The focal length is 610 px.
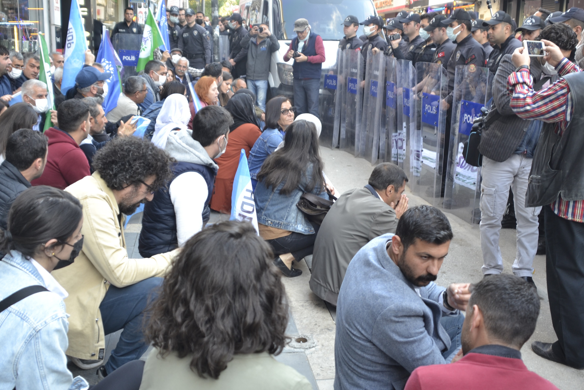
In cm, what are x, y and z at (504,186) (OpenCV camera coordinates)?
(162, -7, 461)

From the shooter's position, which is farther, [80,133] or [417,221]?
[80,133]

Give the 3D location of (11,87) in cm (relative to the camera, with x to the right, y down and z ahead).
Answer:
(-344, -131, 749)

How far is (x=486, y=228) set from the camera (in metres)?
4.68

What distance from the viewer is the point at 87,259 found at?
304cm

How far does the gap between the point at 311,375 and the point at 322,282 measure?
825 millimetres

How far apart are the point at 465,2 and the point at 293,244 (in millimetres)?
24674

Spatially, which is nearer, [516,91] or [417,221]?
[417,221]

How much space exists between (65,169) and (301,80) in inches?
266

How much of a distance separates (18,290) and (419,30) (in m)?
8.73

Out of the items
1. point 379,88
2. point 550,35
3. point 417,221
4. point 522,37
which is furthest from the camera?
point 379,88

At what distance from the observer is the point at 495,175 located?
4635mm

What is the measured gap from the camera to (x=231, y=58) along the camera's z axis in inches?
517

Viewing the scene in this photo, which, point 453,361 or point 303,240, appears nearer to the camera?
point 453,361

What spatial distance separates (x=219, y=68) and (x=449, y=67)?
3174 mm

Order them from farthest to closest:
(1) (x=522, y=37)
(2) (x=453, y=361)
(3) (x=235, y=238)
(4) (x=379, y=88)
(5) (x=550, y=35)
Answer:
(4) (x=379, y=88)
(1) (x=522, y=37)
(5) (x=550, y=35)
(2) (x=453, y=361)
(3) (x=235, y=238)

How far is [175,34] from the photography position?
1550cm

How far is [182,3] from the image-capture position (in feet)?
144

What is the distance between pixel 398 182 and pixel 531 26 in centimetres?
234

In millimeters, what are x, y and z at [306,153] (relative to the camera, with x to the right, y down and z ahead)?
(113, -333, 4837)

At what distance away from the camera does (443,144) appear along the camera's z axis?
675 cm

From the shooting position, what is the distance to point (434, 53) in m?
8.13

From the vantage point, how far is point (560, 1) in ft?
63.4
